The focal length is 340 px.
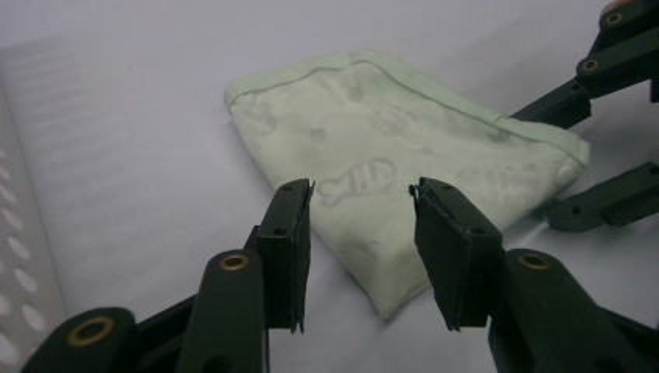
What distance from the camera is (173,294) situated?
132 mm

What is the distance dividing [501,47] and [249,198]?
203mm

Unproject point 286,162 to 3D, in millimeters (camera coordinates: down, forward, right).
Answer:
(-12, 161, -21)

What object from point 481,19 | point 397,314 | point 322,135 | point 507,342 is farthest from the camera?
point 481,19

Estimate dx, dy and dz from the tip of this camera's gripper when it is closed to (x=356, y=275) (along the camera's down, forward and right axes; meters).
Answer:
(0.027, 0.016, 0.001)

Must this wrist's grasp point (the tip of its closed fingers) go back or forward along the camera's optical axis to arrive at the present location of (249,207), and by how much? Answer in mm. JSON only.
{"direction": "forward", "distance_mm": 43}

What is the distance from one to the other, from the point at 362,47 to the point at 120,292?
0.20m

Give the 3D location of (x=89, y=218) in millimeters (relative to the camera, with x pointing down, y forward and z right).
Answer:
(14, 152, -109)

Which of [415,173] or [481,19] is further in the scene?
[481,19]

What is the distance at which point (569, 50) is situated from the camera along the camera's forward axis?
0.23 metres

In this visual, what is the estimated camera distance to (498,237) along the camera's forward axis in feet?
0.22

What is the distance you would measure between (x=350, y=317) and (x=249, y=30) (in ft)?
0.70

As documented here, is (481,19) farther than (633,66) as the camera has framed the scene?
Yes

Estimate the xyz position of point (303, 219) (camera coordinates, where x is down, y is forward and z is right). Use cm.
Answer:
(0.8, 8.3, -0.6)

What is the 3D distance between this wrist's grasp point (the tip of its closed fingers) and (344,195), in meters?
0.02

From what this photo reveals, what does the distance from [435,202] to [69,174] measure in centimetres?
17.7

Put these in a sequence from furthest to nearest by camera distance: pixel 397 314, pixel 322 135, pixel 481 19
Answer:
pixel 481 19, pixel 322 135, pixel 397 314

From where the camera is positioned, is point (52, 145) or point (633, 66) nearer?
point (633, 66)

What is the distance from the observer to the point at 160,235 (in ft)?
0.48

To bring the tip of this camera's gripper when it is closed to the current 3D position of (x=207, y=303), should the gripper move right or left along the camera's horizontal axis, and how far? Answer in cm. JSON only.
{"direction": "left", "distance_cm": 3.0}

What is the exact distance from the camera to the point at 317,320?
0.417 ft

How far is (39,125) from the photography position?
0.19 m

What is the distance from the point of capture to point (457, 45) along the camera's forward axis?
9.26 inches

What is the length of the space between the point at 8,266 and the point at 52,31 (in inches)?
8.74

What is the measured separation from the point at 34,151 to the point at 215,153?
9.6cm

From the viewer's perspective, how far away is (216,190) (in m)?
0.16

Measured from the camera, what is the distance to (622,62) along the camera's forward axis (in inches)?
5.40
